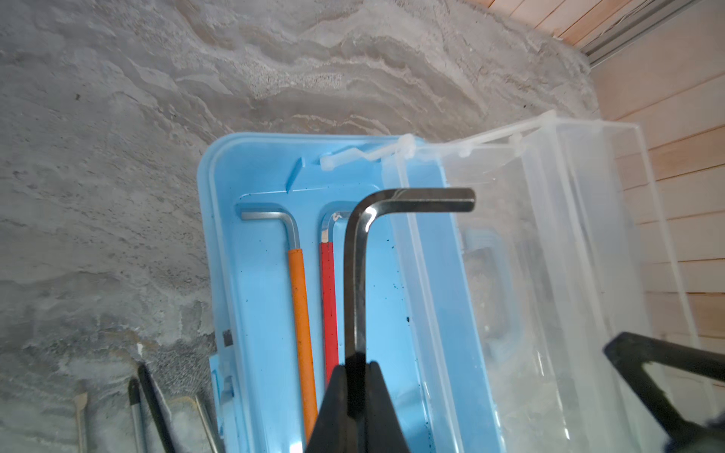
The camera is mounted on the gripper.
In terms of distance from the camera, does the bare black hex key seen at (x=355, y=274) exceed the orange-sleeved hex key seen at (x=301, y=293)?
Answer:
No.
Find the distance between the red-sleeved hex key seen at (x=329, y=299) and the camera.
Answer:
20.3 cm.
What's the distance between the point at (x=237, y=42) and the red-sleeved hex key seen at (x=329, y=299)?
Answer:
21.3 cm.
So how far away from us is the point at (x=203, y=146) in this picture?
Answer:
19.1 cm.
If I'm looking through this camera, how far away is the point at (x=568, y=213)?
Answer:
14.1 cm.
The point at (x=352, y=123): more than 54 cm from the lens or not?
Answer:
No.
